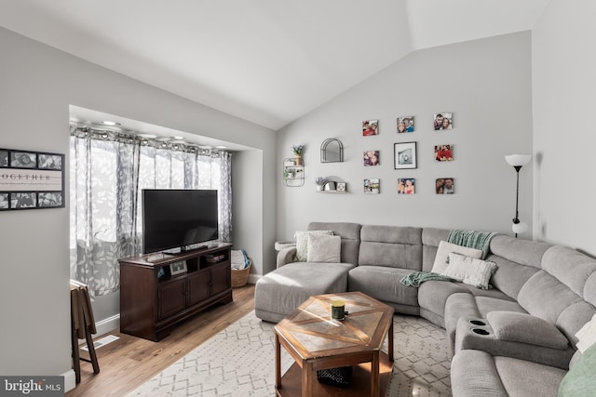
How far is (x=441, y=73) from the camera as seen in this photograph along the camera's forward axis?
13.5 ft

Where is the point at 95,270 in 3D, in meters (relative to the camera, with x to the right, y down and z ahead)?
(-1.96, 0.70, 3.08)

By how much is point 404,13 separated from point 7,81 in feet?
11.1

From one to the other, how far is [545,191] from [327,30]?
281 cm

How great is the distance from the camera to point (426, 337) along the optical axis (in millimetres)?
3014

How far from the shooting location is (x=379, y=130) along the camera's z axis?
4.45 meters

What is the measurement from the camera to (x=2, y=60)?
1907 mm

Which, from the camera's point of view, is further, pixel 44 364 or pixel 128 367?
pixel 128 367

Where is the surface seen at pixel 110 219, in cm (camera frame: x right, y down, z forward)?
(-190, 22, 322)

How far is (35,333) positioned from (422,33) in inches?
184

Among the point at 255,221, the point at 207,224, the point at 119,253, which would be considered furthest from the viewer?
the point at 255,221

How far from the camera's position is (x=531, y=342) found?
183 centimetres

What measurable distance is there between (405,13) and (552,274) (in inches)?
110

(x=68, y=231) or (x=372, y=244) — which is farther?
(x=372, y=244)

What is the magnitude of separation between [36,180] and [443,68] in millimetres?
4413

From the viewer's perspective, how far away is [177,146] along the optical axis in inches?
155

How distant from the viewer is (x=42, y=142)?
2.14 metres

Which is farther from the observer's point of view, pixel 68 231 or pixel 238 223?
pixel 238 223

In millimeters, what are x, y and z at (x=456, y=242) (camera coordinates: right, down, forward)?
(1858, 512, 3719)

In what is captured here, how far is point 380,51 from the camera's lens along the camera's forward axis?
394 centimetres

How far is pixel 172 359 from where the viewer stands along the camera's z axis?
266 centimetres

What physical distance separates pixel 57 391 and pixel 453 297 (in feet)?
10.3

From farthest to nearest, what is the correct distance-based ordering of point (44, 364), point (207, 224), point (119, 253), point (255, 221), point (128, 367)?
point (255, 221) > point (207, 224) > point (119, 253) > point (128, 367) > point (44, 364)
